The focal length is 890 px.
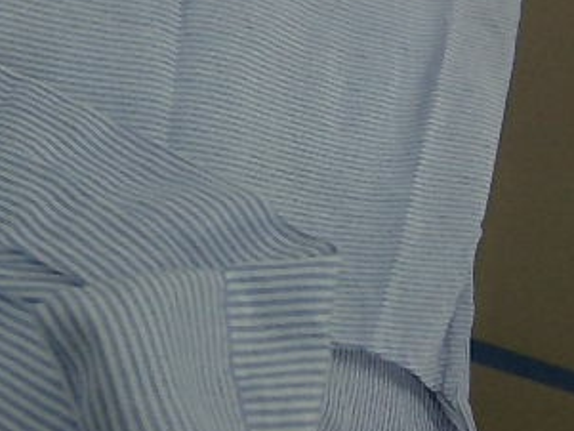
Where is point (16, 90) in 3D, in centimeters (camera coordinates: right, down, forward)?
(-8.6, -4.0, 27.5)

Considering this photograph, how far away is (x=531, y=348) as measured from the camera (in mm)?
414

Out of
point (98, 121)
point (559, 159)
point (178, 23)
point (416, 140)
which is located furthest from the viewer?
point (559, 159)

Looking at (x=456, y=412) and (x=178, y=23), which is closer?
(x=178, y=23)

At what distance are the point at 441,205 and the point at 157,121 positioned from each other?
13.3cm

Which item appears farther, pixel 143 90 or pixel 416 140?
pixel 416 140

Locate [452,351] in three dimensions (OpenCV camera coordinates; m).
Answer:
(0.065, 0.054, 0.370)

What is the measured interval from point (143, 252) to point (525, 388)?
218 millimetres

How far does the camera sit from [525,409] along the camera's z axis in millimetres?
405

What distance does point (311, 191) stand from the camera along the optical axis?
0.342 meters

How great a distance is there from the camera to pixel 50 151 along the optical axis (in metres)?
0.266

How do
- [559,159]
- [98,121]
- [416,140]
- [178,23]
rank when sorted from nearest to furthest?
1. [98,121]
2. [178,23]
3. [416,140]
4. [559,159]

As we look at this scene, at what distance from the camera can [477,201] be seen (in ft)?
1.271

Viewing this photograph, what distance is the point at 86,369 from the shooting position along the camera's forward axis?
184 millimetres

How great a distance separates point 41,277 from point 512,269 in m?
0.238

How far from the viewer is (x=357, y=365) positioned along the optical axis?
0.345m

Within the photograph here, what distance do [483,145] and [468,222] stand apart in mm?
37

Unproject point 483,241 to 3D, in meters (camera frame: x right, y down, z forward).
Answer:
(0.085, 0.011, 0.405)

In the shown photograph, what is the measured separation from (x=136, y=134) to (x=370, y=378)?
0.438 ft

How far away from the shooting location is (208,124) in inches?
12.41

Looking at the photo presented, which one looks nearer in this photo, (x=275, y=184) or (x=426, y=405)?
(x=275, y=184)

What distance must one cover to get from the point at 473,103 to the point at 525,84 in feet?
0.175

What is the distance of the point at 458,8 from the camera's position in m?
0.407
